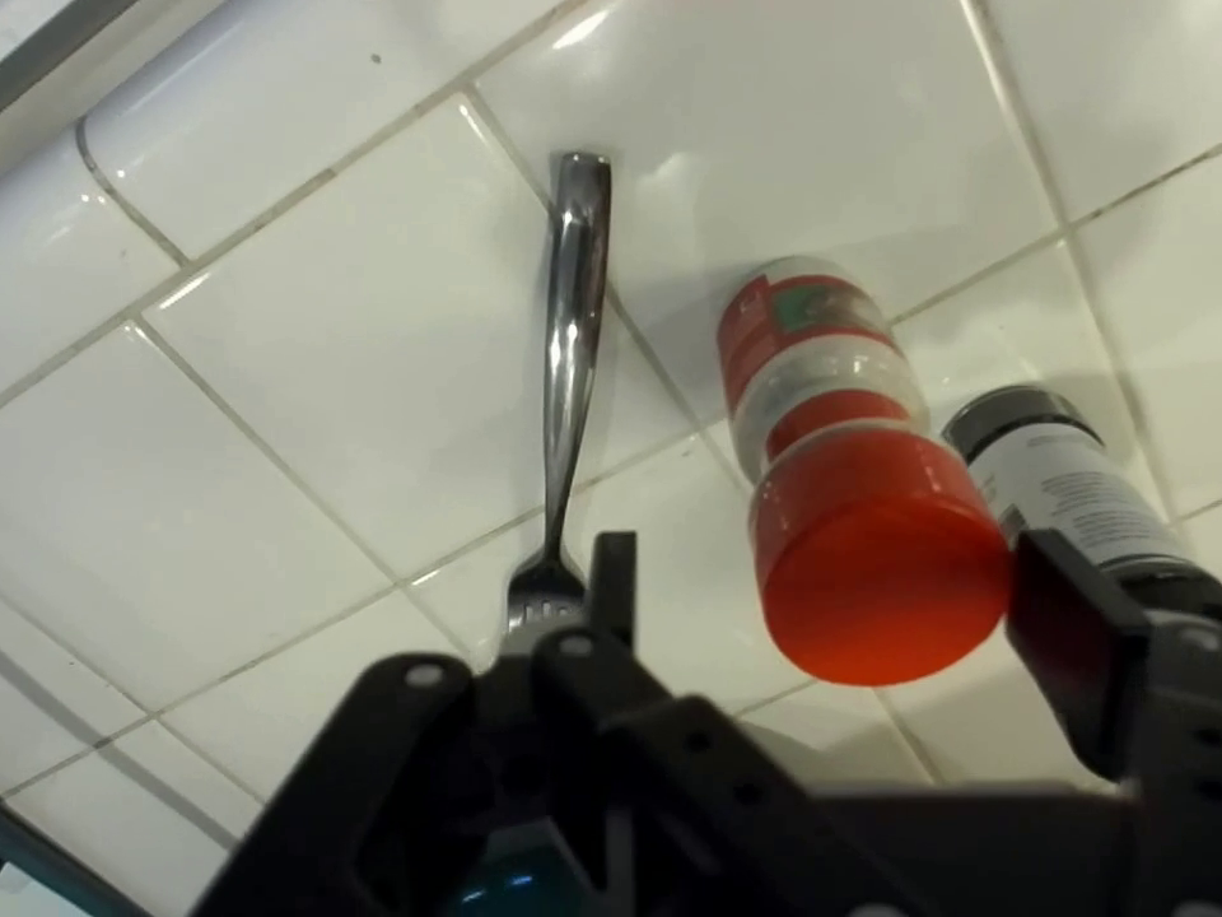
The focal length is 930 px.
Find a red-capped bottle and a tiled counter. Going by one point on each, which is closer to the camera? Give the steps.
Red-capped bottle: at (856, 471), depth ≈ 15.5 cm
Tiled counter: at (243, 433), depth ≈ 26.8 cm
Compare the depths: 15.5 < 26.8
Closer: red-capped bottle
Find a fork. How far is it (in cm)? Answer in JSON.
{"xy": [577, 331], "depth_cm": 24.5}
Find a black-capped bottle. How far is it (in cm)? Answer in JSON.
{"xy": [1067, 490], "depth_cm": 22.5}
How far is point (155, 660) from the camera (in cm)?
31.3
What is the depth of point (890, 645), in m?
0.161
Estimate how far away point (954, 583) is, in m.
0.155
